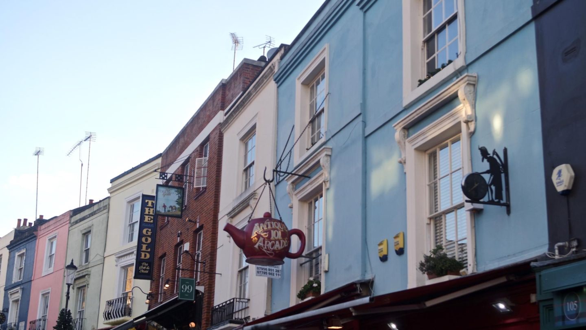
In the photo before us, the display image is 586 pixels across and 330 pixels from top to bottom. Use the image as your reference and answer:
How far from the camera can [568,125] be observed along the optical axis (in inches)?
295

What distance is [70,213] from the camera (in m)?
31.1

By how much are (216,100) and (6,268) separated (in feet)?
69.2

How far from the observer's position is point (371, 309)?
8.70 m

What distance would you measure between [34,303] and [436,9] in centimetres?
2673

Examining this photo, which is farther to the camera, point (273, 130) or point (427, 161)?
point (273, 130)

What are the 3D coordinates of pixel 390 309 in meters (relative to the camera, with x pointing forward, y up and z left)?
(8.61, -1.66, -1.12)

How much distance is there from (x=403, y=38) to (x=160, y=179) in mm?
15387

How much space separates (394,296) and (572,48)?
10.3 feet

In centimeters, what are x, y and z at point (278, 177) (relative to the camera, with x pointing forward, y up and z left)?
(1526, -25, 29)

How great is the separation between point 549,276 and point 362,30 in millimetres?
6557

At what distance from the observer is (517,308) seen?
792cm

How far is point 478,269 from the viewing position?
8.48m

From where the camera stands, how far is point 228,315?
53.8ft

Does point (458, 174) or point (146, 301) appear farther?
point (146, 301)

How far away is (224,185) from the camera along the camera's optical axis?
1878cm

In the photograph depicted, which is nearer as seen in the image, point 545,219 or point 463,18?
point 545,219

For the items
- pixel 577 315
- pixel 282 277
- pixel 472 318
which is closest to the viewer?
pixel 577 315

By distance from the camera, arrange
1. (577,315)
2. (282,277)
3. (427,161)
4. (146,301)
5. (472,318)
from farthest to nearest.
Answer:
(146,301) → (282,277) → (427,161) → (472,318) → (577,315)

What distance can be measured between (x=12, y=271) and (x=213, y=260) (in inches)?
816

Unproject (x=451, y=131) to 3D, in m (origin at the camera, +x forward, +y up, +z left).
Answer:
(9.56, 0.42, -2.03)

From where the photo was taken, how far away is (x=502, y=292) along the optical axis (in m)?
7.95

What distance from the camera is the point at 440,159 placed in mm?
9992
